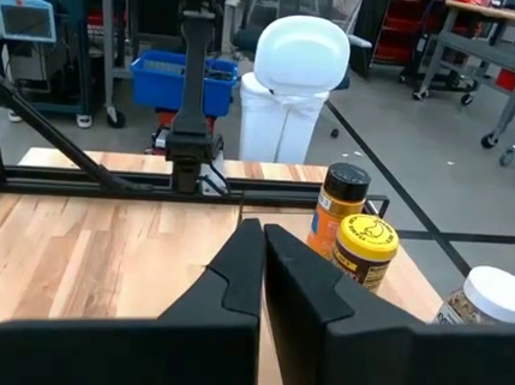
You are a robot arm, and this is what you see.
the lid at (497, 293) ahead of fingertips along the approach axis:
134 mm
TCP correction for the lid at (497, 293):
184 mm right; 123 mm down
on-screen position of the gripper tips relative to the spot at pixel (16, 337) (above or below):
above
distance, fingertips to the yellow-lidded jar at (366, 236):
234 mm
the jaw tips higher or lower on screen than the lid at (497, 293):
higher
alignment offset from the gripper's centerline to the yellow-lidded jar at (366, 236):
103 mm right; 105 mm down
